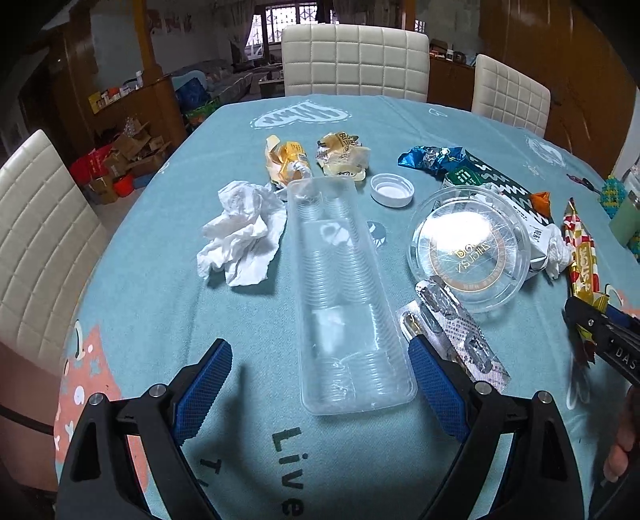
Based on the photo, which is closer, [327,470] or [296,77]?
[327,470]

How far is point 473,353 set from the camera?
0.322 feet

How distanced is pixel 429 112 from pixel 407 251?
0.42 meters

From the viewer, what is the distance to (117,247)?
7.49 inches

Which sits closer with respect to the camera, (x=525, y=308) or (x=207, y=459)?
(x=207, y=459)

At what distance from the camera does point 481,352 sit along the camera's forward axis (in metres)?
0.10

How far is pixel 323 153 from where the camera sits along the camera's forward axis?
24.0 cm

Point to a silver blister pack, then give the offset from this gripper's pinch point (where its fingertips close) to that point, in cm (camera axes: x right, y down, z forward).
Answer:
(451, 328), offset (6.4, -0.7, -2.5)

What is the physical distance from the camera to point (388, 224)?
0.19 meters

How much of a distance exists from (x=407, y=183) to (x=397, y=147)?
10.5cm

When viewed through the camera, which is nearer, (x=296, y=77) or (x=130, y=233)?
(x=130, y=233)

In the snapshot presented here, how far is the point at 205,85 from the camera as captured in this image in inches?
73.18

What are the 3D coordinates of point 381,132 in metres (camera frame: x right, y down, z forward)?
(0.087, -0.200, 0.306)

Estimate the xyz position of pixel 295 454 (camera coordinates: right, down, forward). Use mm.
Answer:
(-12, 92, 99)

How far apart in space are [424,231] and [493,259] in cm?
5.6

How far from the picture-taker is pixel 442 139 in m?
0.31

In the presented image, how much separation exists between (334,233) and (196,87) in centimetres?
275.7

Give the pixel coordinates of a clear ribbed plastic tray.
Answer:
[343, 288]

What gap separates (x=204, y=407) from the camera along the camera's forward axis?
0.08 metres
